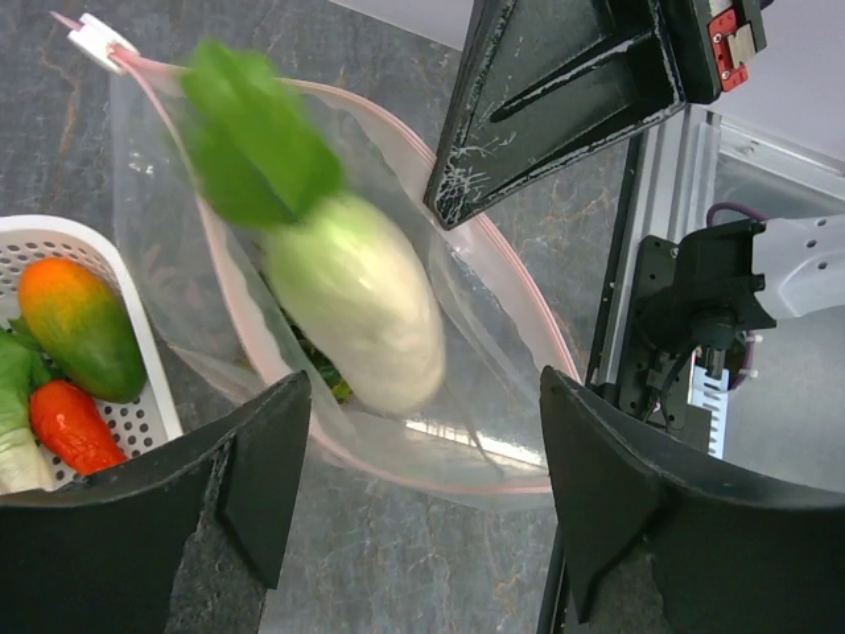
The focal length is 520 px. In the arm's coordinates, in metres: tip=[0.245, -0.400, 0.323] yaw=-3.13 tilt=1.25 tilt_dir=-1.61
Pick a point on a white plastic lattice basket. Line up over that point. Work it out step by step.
White plastic lattice basket: at (145, 423)
Going straight down, the gripper lands at: (372, 472)
Error right in the picture ≈ -0.184 m
Error up in the picture ≈ 0.035 m
Picture right, in the arm's axes = (cos(yaw), sin(yaw)) = (cos(-3.13), sin(-3.13)) = (-1.000, -0.012)
Picture up, in the arm's axes = (-sin(yaw), cos(yaw)) = (0.012, -1.000)
Move = error right × picture right + error up × picture up = -0.184 × (-1.000, -0.012) + 0.035 × (0.012, -1.000) = (0.184, -0.033) m
New position = tip + move = (0.245, -0.400) + (0.184, -0.033) = (0.429, -0.433) m
Distance to move = √(0.184² + (-0.033)²) = 0.187 m
Already lined up (within 0.02 m)? 0.187 ≥ 0.02, so no
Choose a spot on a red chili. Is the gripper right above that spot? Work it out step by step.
Red chili: at (69, 425)
Going straight down, the gripper lands at: (372, 472)
Error right in the picture ≈ -0.221 m
Error up in the picture ≈ 0.026 m
Picture right, in the arm's axes = (cos(yaw), sin(yaw)) = (cos(-3.13), sin(-3.13)) = (-1.000, -0.012)
Picture up, in the arm's axes = (-sin(yaw), cos(yaw)) = (0.012, -1.000)
Move = error right × picture right + error up × picture up = -0.221 × (-1.000, -0.012) + 0.026 × (0.012, -1.000) = (0.221, -0.023) m
New position = tip + move = (0.245, -0.400) + (0.221, -0.023) = (0.466, -0.423) m
Distance to move = √(0.221² + (-0.023)²) = 0.222 m
Lined up (within 0.02 m)? 0.222 ≥ 0.02, so no
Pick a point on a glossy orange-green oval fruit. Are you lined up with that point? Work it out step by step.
Glossy orange-green oval fruit: at (74, 316)
Going straight down, the gripper lands at: (372, 472)
Error right in the picture ≈ -0.221 m
Error up in the picture ≈ 0.099 m
Picture right, in the arm's axes = (cos(yaw), sin(yaw)) = (cos(-3.13), sin(-3.13)) = (-1.000, -0.012)
Picture up, in the arm's axes = (-sin(yaw), cos(yaw)) = (0.012, -1.000)
Move = error right × picture right + error up × picture up = -0.221 × (-1.000, -0.012) + 0.099 × (0.012, -1.000) = (0.222, -0.096) m
New position = tip + move = (0.245, -0.400) + (0.222, -0.096) = (0.467, -0.496) m
Distance to move = √(0.222² + (-0.096)²) = 0.242 m
Lined up (within 0.02 m)? 0.242 ≥ 0.02, so no
